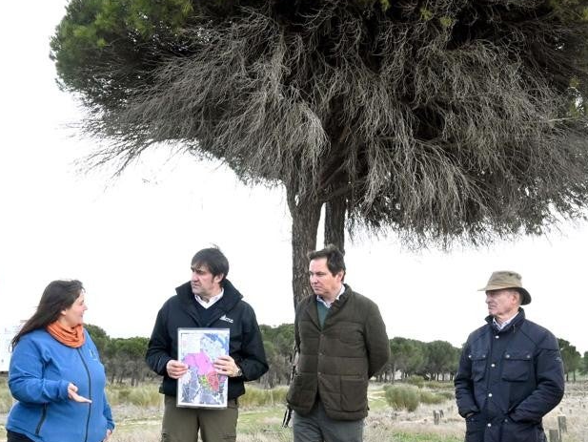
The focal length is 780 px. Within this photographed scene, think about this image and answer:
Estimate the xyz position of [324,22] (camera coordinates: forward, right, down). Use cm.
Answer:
(1043, 40, -265)

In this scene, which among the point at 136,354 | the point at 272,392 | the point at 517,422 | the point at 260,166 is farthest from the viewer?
the point at 136,354

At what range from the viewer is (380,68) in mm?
10502

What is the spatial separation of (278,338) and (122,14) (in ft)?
106

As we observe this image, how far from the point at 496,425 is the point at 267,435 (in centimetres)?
661

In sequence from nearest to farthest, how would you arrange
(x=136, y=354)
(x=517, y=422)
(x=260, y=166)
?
(x=517, y=422)
(x=260, y=166)
(x=136, y=354)

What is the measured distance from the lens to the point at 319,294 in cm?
586

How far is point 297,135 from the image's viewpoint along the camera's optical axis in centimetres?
965

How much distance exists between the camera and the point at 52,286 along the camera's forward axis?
495 cm

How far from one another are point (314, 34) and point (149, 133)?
2.73 meters

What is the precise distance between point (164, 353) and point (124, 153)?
20.8ft

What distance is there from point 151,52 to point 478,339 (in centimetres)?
712

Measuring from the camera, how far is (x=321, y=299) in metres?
5.94

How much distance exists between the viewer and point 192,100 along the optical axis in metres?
10.5

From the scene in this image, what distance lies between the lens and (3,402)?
87.6 feet

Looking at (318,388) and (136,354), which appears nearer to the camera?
(318,388)

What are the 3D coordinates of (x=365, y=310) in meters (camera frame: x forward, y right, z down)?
(5.86, 0.53, 0.66)

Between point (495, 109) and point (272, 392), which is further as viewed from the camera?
point (272, 392)

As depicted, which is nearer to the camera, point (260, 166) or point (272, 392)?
point (260, 166)

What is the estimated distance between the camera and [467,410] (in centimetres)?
562

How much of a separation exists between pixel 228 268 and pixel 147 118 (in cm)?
571

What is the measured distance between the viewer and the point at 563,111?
37.9ft

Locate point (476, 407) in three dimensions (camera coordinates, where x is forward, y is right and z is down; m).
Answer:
(5.60, 1.27, 1.30)
